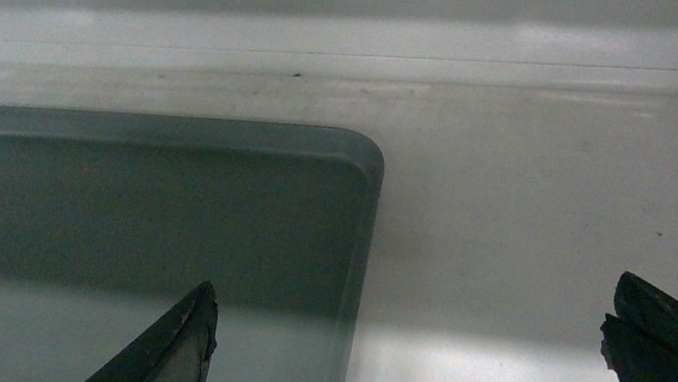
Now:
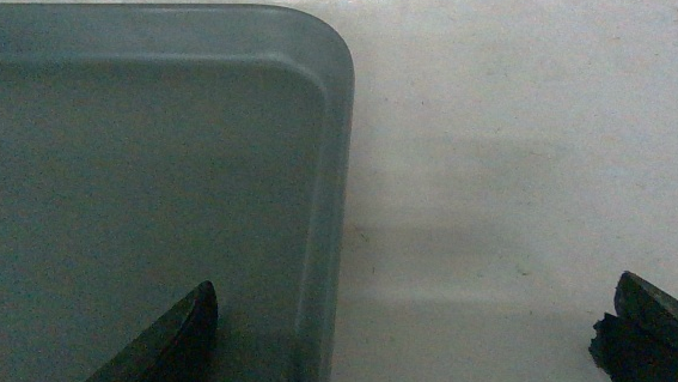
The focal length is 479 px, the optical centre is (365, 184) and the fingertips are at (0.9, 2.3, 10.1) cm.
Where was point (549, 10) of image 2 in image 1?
[504, 137]
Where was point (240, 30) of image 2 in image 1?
[324, 140]
